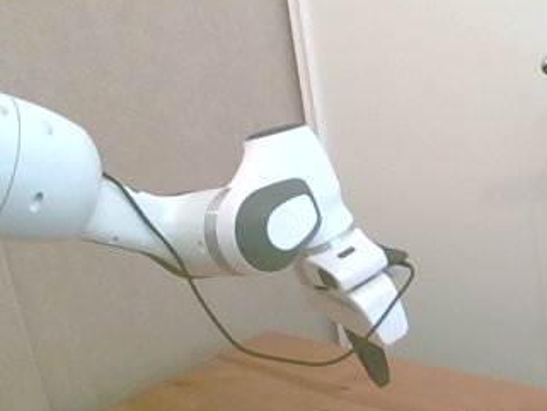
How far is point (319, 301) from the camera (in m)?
0.856
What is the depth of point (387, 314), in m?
0.732
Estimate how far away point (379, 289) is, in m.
0.730
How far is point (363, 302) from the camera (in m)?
0.722
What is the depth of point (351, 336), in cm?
84.3
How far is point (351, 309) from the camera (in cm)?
76.9
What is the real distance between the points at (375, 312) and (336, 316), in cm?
11.3
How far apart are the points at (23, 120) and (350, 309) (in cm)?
39.8
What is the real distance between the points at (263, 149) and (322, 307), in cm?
24.1
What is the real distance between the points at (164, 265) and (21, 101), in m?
0.272
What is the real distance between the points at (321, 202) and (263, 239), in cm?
10.0
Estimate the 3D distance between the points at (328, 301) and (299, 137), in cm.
21.3
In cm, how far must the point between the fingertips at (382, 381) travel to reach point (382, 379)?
1.2
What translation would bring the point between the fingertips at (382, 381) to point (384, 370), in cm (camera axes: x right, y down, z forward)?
0.2, -1.5, -1.5
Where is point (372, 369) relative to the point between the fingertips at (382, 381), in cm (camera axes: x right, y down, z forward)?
-1.3, -1.9, -2.5
